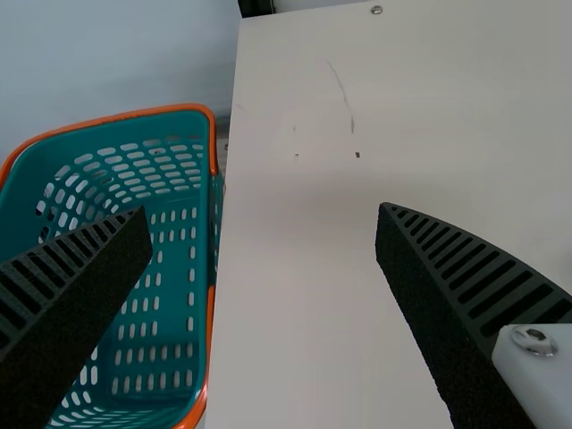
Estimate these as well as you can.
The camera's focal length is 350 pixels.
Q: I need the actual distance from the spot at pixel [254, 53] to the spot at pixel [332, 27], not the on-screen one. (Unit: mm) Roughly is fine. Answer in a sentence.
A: The Euclidean distance from the spot at pixel [254, 53] to the spot at pixel [332, 27] measures 100 mm.
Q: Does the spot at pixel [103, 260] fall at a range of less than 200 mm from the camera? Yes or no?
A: yes
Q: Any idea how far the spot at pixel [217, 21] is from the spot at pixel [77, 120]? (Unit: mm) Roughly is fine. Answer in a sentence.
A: The Euclidean distance from the spot at pixel [217, 21] to the spot at pixel [77, 120] measures 367 mm.
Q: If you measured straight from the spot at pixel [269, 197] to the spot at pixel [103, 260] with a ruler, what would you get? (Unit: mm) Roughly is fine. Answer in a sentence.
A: Taking depth into account, the spot at pixel [269, 197] and the spot at pixel [103, 260] are 231 mm apart.
